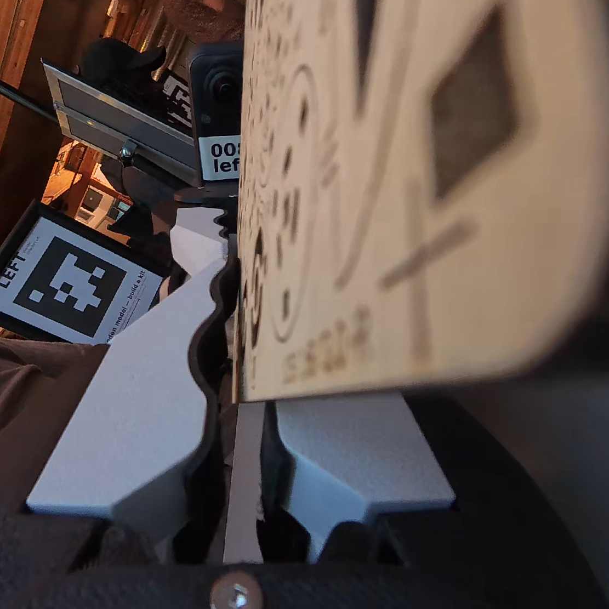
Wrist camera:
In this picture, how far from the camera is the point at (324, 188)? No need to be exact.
6 centimetres.

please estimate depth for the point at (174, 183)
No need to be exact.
81 centimetres.

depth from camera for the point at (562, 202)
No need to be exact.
3 centimetres.

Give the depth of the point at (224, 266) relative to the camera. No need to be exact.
12 centimetres.

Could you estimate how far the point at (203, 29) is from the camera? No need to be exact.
329 centimetres.

